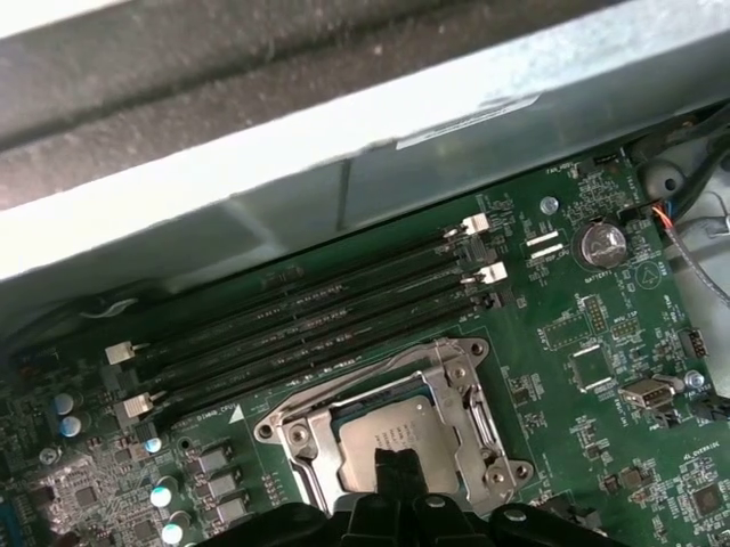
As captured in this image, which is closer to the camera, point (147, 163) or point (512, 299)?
point (147, 163)

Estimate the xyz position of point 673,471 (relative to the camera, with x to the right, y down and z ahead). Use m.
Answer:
(0.136, 0.085, 0.197)

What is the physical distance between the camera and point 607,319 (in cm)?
19.7

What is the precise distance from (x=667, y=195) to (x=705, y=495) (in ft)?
0.449

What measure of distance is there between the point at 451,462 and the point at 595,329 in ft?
0.280

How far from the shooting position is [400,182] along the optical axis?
130 mm

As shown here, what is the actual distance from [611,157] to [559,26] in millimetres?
184

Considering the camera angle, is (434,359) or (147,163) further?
(434,359)

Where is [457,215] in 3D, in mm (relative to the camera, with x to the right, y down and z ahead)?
(39, -27, 192)

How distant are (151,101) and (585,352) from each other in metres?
0.200

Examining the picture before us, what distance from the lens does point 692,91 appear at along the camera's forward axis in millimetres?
168

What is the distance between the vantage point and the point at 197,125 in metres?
0.039

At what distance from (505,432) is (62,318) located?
173mm

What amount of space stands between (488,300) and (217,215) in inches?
4.56

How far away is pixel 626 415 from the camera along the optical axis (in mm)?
196

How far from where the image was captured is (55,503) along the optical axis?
0.176m

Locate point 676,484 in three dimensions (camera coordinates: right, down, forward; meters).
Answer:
(0.137, 0.091, 0.197)

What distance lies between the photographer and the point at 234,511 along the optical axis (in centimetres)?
17.5

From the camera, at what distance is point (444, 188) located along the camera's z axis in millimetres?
172

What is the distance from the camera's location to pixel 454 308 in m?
0.189
